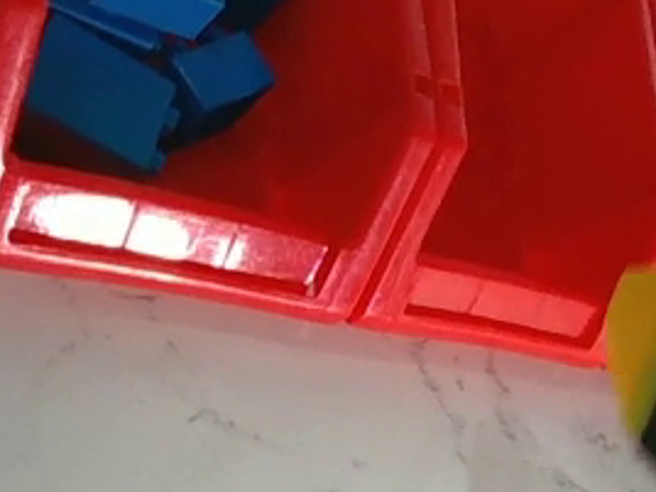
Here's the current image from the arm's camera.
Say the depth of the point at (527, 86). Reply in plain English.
Estimated at 41.4 centimetres.
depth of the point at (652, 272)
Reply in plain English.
About 17.9 centimetres from the camera.
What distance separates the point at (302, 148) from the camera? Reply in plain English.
32.0 centimetres from the camera.
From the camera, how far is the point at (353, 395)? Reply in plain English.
I'd say 32.7 centimetres.
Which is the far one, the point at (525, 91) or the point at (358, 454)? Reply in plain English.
My answer is the point at (525, 91).
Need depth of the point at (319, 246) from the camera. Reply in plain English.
The point at (319, 246) sits about 28.4 centimetres away.
